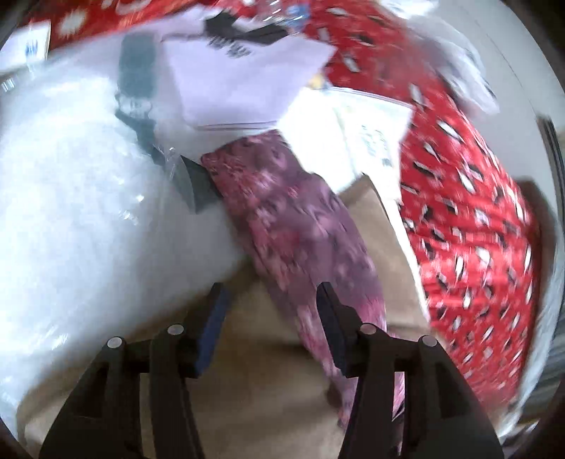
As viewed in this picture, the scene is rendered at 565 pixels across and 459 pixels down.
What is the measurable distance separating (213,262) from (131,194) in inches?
2.50

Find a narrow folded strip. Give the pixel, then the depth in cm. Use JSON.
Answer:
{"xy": [300, 226], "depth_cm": 13.6}

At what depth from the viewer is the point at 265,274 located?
128 millimetres

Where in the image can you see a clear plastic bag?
(71, 197)

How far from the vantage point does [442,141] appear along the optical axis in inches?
9.59

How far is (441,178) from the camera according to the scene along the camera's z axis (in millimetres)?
269

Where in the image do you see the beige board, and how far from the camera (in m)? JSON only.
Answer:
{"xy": [261, 388], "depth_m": 0.095}

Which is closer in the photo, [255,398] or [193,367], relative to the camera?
[193,367]

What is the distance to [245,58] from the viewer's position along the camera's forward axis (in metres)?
0.168

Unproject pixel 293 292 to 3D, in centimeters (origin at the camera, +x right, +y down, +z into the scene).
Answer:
(1.2, 3.6, 12.3)

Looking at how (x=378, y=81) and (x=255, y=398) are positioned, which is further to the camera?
(x=378, y=81)

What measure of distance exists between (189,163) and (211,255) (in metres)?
0.061

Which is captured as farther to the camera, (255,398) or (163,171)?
(163,171)

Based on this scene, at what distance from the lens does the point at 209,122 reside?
143mm

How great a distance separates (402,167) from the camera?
315mm

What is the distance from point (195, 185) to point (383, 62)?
359mm

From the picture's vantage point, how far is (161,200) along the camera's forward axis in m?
0.114

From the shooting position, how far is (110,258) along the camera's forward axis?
9.2 cm

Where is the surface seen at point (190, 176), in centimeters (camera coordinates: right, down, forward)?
(-5.1, -3.4, 12.7)

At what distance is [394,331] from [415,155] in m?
0.275
